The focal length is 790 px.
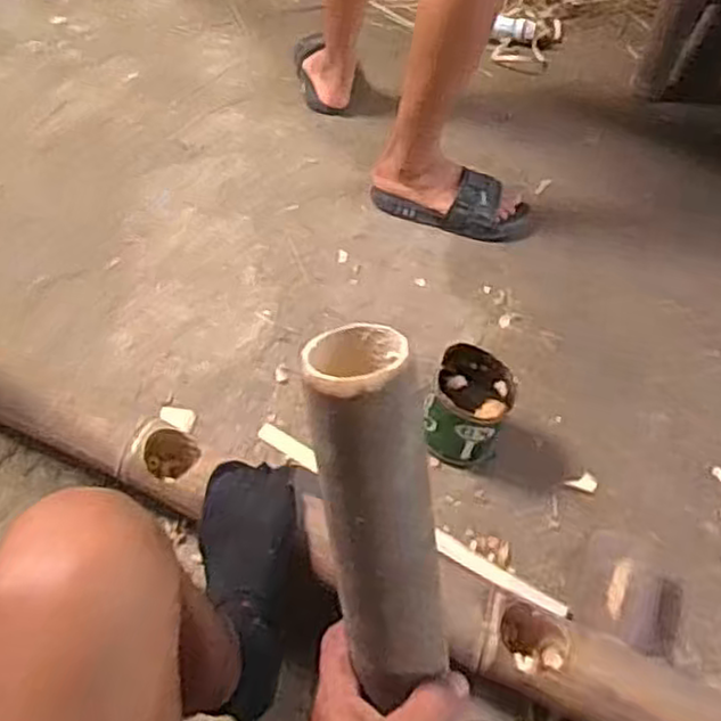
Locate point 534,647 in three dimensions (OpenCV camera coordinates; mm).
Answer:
(162, 261, 842)

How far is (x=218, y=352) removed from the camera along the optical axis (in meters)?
1.099

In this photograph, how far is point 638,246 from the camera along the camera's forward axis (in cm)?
127.9

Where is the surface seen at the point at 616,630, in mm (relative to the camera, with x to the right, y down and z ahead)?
(252, 256, 885)

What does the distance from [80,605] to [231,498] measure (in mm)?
410

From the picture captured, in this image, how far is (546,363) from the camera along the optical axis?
1146 mm

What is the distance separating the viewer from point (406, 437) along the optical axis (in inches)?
16.99

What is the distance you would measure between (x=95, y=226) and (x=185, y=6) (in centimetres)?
70.2

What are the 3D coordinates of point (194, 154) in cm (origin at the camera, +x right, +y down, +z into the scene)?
(-29.8, -37.1, 134.4)

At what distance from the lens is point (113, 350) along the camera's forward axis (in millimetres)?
1075

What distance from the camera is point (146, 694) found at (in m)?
0.435

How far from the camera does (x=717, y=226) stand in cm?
132.3

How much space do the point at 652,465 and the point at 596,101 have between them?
781 millimetres

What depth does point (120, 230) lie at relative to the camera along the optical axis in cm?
121.0

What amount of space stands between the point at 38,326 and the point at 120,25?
2.698 ft

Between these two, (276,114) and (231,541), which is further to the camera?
(276,114)

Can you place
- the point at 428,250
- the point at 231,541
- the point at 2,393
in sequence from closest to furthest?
the point at 231,541 < the point at 2,393 < the point at 428,250

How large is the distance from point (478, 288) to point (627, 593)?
0.478m

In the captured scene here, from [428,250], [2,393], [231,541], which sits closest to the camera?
[231,541]

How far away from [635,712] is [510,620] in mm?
127

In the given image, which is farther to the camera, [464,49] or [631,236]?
[631,236]

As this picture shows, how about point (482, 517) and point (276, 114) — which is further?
point (276, 114)

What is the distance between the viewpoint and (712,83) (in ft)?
5.296
